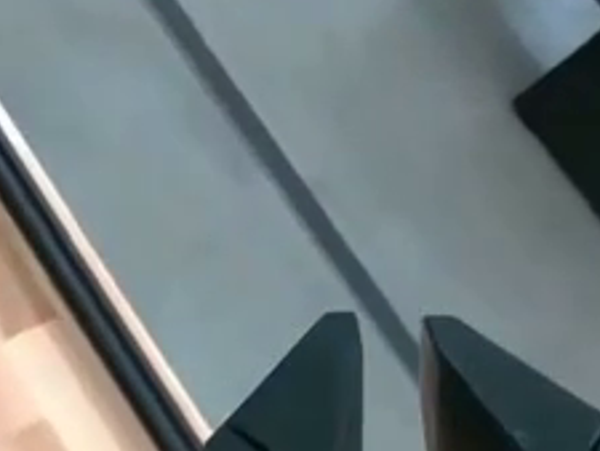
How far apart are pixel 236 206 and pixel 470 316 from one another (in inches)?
25.84

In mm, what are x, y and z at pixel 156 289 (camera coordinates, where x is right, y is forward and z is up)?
(-269, 1656, -119)

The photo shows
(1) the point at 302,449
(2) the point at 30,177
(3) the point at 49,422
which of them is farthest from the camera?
(2) the point at 30,177

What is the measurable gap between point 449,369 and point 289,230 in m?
1.83

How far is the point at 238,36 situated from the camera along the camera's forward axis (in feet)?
7.05

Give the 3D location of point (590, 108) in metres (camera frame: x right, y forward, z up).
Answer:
(0.862, 2.544, 0.349)

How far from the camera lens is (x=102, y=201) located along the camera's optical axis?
168.7 centimetres

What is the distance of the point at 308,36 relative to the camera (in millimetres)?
2312

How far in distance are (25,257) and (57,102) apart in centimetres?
121.6

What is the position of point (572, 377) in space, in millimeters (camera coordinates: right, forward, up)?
(696, 2215, -387)

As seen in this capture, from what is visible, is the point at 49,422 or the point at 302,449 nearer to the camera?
the point at 302,449

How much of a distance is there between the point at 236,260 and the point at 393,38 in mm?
1035

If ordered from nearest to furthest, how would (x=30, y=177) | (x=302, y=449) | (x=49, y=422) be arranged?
(x=302, y=449) → (x=49, y=422) → (x=30, y=177)

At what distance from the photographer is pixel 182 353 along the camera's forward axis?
1614mm

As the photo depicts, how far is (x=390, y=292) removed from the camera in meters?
2.00

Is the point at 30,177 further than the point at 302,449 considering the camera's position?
Yes

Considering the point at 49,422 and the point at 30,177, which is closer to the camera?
the point at 49,422

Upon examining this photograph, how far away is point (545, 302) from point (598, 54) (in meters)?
0.75

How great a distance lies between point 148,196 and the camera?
5.753 feet

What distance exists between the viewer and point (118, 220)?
1686mm

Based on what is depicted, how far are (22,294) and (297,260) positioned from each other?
132.2 cm

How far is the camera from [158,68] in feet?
6.40

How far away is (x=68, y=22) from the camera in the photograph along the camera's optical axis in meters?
1.86
